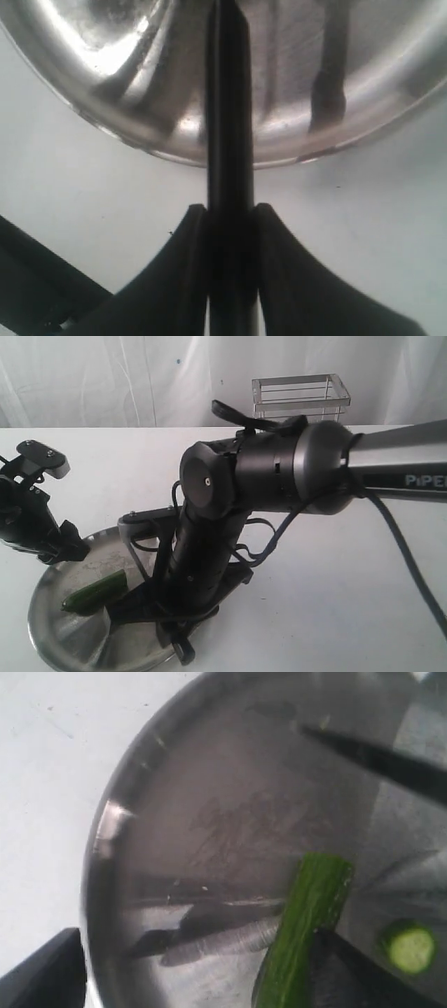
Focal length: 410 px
- Say whether the black blade near [393, 762] is left of the gripper.
- nope
- Estimate how much forward motion is left before the fingertips draw even with the black blade near [393, 762]. I need it in centimetres.
- About 11.2 cm.
- Which horizontal and vertical shift centers the end effector on the vegetable near [297, 958] (centimetres)?
- It needs 4.1 cm to the right and 2.9 cm down.
- Identify whether the cut round slice near [410, 947] is left or right of the gripper in the image.
- For the cut round slice near [410, 947], it's right.
- How deep is the cut round slice near [410, 947] relative to the fingertips, in the gripper's pointing direction (centimetres)?
- Approximately 6.8 cm.
